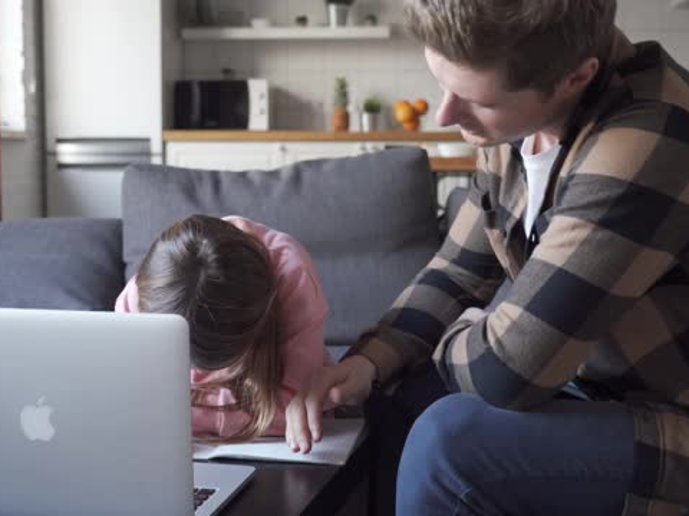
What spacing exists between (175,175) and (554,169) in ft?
3.89

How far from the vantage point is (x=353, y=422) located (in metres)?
1.40

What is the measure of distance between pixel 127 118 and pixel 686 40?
3.02m

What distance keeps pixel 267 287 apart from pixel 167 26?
13.6 feet

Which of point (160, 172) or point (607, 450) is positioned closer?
point (607, 450)

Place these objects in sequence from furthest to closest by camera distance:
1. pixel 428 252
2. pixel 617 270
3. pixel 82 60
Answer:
1. pixel 82 60
2. pixel 428 252
3. pixel 617 270

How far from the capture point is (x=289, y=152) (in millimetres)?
4927

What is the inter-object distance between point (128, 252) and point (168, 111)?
322 centimetres

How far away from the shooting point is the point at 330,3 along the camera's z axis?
5.31 metres

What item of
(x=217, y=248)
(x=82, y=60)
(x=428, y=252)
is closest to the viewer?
(x=217, y=248)

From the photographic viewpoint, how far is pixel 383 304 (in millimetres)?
2057

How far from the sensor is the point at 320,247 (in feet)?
6.82

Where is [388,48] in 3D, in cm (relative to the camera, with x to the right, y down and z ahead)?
(24, -117, 553)

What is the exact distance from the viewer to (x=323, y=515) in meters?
1.16

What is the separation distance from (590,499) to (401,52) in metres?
4.71

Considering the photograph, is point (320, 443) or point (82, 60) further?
point (82, 60)

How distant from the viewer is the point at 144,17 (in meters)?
4.99

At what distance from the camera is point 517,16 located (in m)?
0.97

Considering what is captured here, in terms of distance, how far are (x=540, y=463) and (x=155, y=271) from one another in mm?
563

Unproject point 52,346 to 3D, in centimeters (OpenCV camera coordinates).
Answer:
(-28, 9, 95)

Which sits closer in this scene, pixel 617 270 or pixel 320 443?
pixel 617 270

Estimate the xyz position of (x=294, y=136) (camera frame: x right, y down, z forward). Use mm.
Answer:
(-246, -601, 4889)

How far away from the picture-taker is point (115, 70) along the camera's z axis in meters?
5.02
